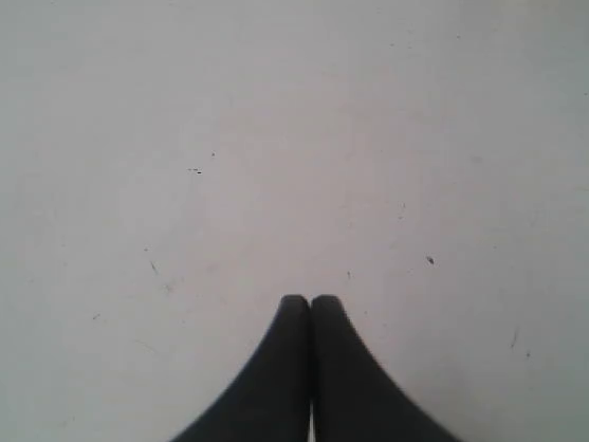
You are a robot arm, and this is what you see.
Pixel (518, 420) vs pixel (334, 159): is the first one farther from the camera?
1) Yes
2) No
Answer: 2
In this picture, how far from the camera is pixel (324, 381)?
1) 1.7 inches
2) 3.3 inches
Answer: 2
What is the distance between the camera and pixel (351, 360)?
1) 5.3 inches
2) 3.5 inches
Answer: 2
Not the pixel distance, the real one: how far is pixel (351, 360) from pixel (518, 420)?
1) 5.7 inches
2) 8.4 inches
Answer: 1
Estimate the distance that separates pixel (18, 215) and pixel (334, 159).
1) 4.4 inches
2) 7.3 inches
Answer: 2
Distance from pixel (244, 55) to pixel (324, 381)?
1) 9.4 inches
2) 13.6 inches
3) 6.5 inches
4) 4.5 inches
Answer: 2
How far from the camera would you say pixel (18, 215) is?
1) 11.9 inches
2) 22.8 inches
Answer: 1
